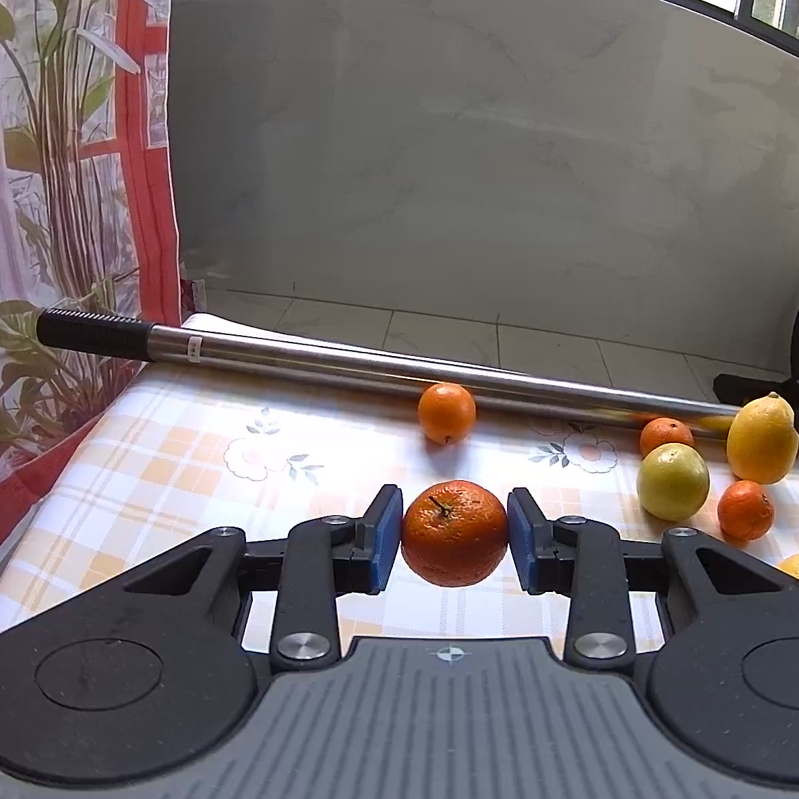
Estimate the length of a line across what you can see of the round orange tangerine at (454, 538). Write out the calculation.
True span ≈ 3.0 cm
Endpoints: (454, 479), (454, 587)
Span in the image = 587 − 479 = 108 px
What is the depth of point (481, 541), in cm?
12.8
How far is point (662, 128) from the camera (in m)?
1.086
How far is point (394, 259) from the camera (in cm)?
134.9
